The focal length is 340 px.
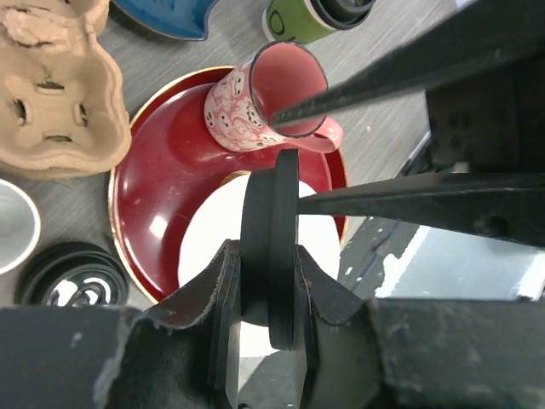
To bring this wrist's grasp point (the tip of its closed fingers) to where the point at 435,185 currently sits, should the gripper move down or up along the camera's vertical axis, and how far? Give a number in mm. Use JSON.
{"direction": "up", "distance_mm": 26}

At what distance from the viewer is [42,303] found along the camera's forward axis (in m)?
0.26

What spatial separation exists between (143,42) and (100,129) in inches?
4.98

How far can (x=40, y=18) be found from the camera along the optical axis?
23.1cm

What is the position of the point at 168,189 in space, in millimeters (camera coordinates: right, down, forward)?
(-114, -18, 361)

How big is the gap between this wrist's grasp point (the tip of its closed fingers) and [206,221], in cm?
20.5

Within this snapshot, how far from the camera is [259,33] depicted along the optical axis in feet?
1.37

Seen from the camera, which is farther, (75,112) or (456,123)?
(75,112)

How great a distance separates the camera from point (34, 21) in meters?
0.23

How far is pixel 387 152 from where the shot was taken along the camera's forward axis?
0.54m

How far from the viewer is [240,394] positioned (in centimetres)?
41.5

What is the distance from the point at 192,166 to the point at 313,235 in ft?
0.56

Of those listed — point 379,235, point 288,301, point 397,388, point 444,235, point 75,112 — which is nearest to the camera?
point 397,388

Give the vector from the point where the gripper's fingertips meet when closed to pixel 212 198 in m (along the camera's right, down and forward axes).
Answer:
(-0.059, -0.026, 0.193)

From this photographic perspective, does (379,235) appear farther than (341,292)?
Yes

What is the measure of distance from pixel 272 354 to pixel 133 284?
8.06 inches

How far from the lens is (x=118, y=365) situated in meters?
0.04

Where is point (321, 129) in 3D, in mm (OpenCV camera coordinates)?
(47, -76, 330)

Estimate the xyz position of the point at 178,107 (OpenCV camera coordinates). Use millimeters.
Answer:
(-103, -107, 363)

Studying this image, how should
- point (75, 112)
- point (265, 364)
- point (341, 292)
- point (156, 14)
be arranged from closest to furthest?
point (341, 292), point (75, 112), point (156, 14), point (265, 364)

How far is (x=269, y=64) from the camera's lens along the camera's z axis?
0.30 metres

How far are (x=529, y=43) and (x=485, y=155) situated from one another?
0.05 m

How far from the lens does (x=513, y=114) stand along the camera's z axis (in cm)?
12.0

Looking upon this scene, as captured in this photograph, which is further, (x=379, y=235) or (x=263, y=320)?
(x=379, y=235)

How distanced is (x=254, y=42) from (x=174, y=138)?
0.16 metres

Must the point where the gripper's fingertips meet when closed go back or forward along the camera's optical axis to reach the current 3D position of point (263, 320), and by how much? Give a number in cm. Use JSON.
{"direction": "back", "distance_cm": 2.4}

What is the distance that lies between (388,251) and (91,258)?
1.420 ft
